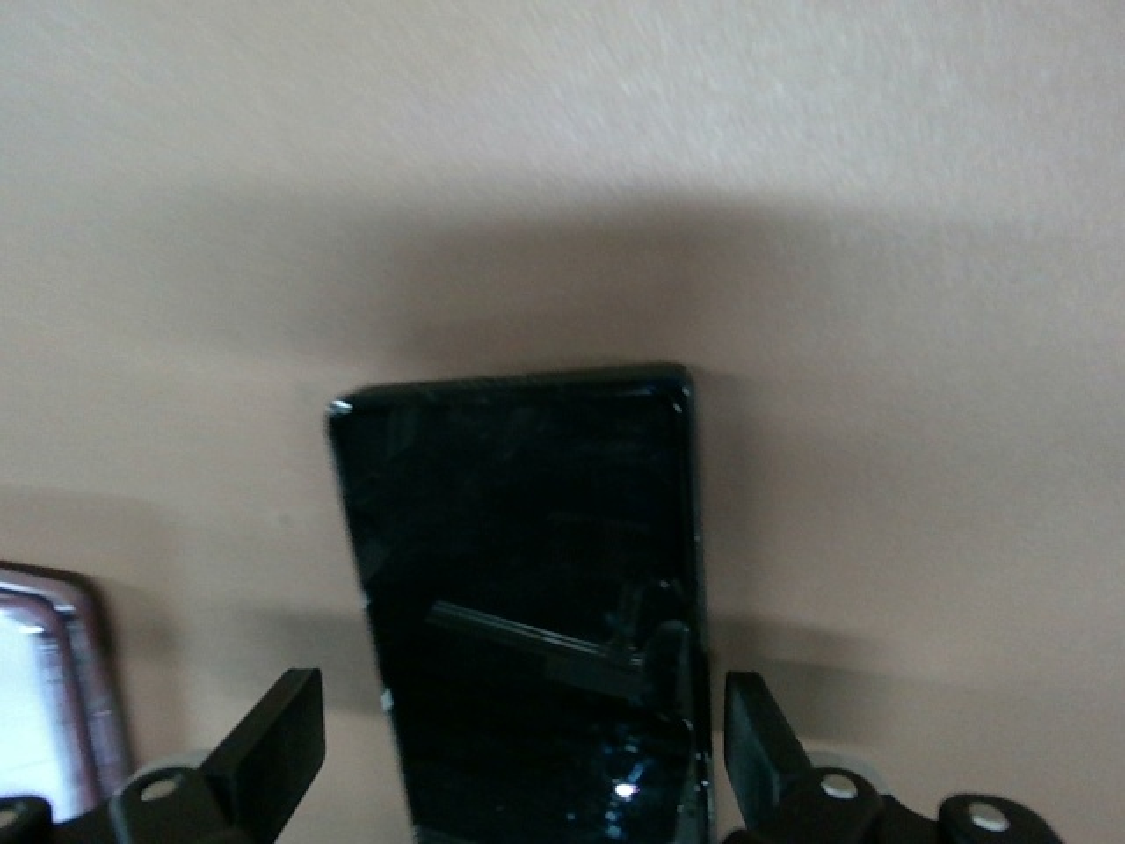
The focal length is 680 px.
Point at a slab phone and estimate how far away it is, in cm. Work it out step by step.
Pixel: (521, 581)
Edge pixels: (370, 621), (701, 603)
Size in the image = sqrt((701 - 370)^2 + (621 - 603)^2) = 331 px
Real size: about 6.8 cm
Distance = focal length * real size / size in the image = 680 * 6.8 / 331 = 14.0 cm
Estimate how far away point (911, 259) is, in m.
0.115
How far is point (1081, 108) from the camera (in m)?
0.105
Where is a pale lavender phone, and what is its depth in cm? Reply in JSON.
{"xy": [44, 677], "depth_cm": 15.8}
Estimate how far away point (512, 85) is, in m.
0.115
